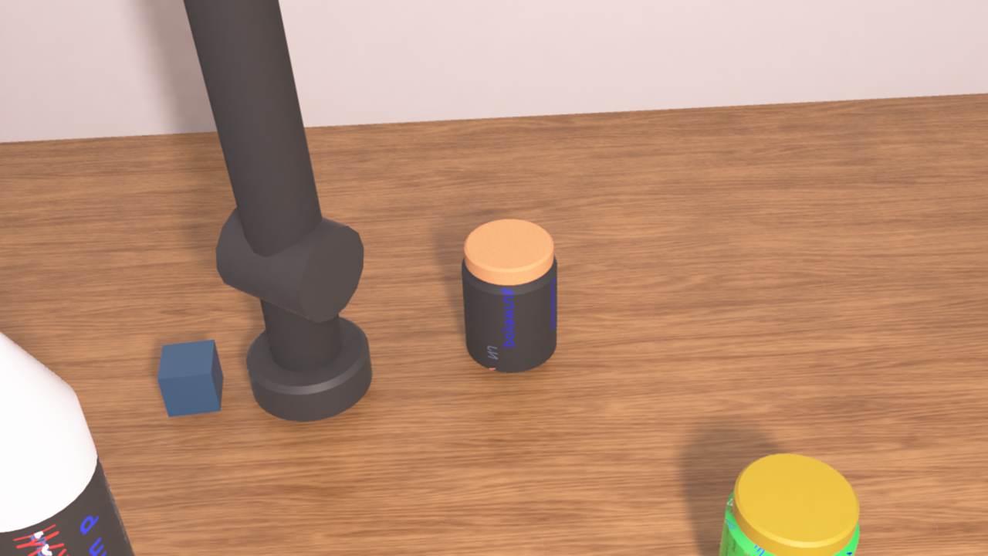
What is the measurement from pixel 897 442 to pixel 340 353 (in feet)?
1.315

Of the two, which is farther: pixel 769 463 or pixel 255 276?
pixel 255 276

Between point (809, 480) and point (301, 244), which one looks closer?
point (809, 480)

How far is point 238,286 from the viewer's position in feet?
2.474

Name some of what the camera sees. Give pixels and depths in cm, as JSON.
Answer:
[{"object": "jar", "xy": [510, 296], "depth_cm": 78.0}]

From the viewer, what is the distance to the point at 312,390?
30.61 inches

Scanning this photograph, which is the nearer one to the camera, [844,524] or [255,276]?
[844,524]

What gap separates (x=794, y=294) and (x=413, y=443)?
0.342m

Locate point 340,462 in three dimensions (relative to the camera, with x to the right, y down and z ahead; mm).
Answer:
(-108, 129, 766)

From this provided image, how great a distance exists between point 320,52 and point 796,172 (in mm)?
479

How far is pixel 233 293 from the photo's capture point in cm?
92.2

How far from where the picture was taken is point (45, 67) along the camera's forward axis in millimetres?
1086

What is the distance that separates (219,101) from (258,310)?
283 mm

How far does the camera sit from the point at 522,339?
2.643 feet

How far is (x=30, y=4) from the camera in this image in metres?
1.046

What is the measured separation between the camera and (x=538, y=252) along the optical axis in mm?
784

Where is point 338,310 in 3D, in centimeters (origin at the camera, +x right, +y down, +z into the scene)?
(-10.8, 2.2, 76.2)

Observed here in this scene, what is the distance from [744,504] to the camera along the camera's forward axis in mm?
600
